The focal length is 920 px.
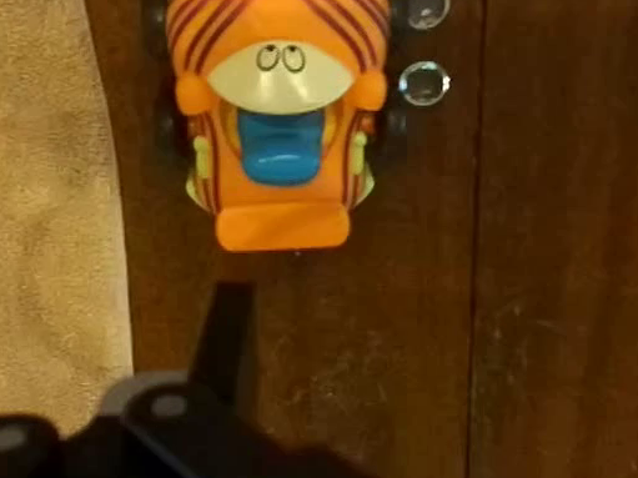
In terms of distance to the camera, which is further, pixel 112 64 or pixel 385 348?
pixel 385 348

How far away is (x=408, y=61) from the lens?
0.37 meters

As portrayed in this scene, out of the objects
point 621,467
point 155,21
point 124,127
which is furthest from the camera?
point 621,467

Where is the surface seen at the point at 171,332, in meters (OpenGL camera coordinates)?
(-0.067, -0.043, -0.423)

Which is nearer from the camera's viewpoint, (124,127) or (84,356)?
(124,127)

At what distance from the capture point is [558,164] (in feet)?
1.29

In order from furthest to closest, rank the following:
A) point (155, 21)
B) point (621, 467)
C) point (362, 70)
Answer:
point (621, 467) → point (155, 21) → point (362, 70)

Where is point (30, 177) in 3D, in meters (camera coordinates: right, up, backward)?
(-0.118, 0.025, -0.377)

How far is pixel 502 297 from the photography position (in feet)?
1.40

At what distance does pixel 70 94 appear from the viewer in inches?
13.96

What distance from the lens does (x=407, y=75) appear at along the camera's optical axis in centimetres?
36.9

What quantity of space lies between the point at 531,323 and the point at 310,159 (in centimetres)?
17.6

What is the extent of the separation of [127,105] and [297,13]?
11.2 centimetres

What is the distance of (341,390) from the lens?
0.45 meters

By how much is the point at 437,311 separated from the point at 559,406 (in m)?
0.09

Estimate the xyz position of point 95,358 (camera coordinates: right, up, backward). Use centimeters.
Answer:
(-10.2, -5.4, -42.3)

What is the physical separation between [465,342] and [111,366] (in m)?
0.17

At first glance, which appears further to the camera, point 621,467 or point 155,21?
point 621,467

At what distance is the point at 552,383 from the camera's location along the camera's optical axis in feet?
1.48

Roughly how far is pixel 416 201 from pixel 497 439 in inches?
5.67

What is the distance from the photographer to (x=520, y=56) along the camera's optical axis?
37.1cm

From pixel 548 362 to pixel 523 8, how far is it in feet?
0.58

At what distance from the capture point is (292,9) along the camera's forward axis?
28.7 cm
